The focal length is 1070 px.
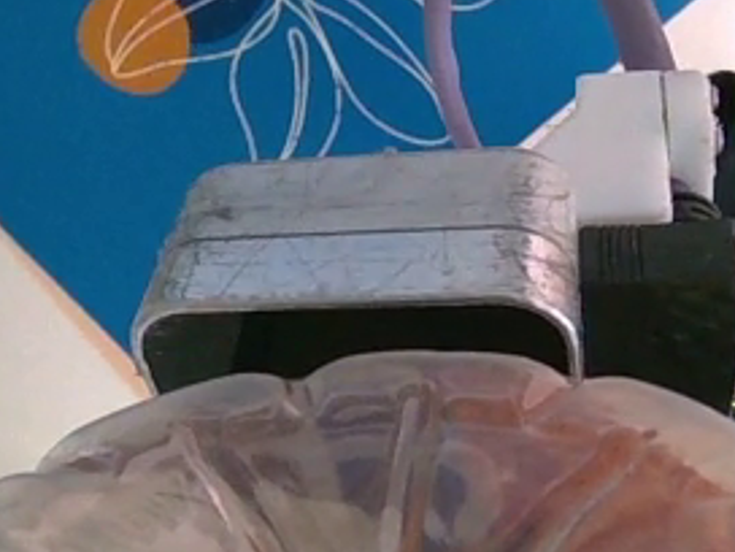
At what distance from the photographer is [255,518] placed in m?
0.075

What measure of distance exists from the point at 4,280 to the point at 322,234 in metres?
0.576

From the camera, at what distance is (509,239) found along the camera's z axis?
0.096 meters

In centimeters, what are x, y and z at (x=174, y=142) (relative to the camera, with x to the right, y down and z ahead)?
(-11.1, -7.7, 62.1)

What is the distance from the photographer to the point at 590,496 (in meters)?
0.070

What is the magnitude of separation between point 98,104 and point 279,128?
0.103 meters

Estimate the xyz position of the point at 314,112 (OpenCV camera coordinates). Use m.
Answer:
(-0.030, -0.094, 0.622)

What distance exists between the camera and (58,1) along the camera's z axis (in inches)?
23.45

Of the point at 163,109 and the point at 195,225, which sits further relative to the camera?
the point at 163,109

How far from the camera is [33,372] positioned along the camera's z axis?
0.654 metres

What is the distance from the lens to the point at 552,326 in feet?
0.305

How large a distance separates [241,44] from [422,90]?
0.106 metres

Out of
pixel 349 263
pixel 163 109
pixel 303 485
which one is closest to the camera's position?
pixel 303 485

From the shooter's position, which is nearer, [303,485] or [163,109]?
[303,485]

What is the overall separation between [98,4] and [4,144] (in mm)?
97

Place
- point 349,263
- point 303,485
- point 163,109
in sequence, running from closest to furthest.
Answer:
point 303,485 → point 349,263 → point 163,109

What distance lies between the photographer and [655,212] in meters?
0.103

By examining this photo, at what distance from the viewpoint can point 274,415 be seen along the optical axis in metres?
0.083

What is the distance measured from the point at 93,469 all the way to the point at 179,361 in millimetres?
22

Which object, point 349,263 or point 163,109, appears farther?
point 163,109

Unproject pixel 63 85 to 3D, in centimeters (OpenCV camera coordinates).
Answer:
(-17.1, -10.7, 60.8)

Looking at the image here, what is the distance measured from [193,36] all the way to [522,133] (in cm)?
19.8

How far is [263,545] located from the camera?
7.3 cm
